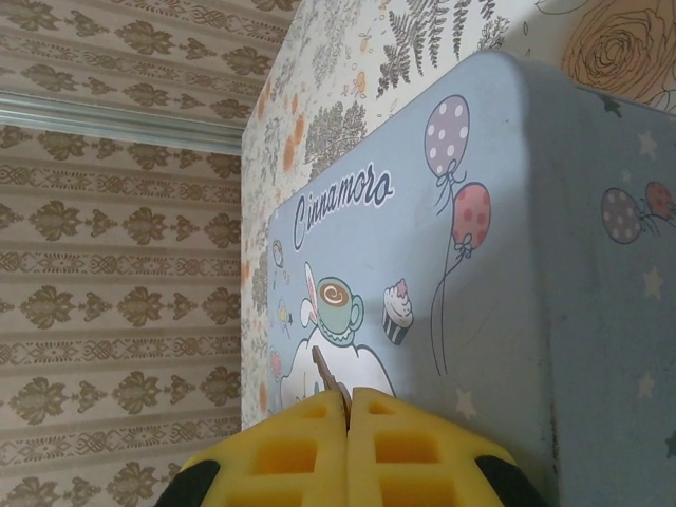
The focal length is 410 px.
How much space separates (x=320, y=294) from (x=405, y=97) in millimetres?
150

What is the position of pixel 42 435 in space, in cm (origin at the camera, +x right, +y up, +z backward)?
(-45.1, -27.6, -61.7)

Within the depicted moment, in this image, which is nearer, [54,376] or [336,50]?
[336,50]

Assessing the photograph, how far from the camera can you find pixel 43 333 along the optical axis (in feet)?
2.10

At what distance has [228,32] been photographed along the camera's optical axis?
547 millimetres

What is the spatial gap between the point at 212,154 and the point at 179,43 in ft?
0.85

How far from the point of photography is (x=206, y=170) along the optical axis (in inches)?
31.16

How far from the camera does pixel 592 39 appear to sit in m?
0.14

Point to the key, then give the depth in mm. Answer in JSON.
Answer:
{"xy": [325, 373], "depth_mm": 142}

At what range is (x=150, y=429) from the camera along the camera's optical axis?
0.67 metres

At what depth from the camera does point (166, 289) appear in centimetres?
72.4

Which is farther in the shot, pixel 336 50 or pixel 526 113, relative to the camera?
pixel 336 50

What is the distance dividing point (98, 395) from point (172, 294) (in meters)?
0.19

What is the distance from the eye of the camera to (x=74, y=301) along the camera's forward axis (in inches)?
26.21

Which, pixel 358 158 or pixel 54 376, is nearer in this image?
pixel 358 158

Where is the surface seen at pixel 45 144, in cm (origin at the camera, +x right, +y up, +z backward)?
(-49.9, 18.4, -68.9)

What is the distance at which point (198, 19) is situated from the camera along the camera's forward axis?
52.2cm

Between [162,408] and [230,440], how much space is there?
2.347 feet
